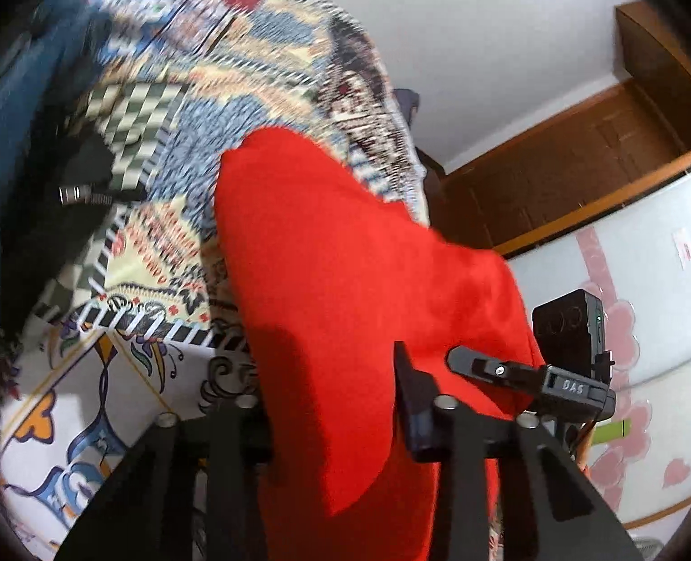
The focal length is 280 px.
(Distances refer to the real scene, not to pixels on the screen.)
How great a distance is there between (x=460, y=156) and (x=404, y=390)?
2.29 m

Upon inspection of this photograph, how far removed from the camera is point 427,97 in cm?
135.1

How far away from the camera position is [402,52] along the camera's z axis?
102.8 centimetres

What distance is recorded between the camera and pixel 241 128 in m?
0.17

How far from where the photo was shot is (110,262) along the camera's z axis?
0.343 feet

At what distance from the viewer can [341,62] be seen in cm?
33.1

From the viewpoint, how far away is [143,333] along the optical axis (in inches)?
4.03

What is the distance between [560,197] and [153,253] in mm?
1987

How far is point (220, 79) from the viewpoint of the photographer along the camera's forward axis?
0.17 metres

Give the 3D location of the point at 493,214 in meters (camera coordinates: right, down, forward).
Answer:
(1.042, -0.465, 1.710)

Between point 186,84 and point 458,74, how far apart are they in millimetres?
1637

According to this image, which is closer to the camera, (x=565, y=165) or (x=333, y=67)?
(x=333, y=67)

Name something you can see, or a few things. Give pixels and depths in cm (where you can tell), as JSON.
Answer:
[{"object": "large red knit garment", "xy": [347, 282]}, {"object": "patterned bedspread", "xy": [122, 372], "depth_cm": 8.9}]

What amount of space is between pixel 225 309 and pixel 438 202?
6.499 feet

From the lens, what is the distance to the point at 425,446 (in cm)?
6.7

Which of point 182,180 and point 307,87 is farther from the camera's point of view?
point 307,87

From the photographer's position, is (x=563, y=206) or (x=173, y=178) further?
(x=563, y=206)

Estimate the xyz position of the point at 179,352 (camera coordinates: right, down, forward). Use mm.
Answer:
(-79, 34, 111)
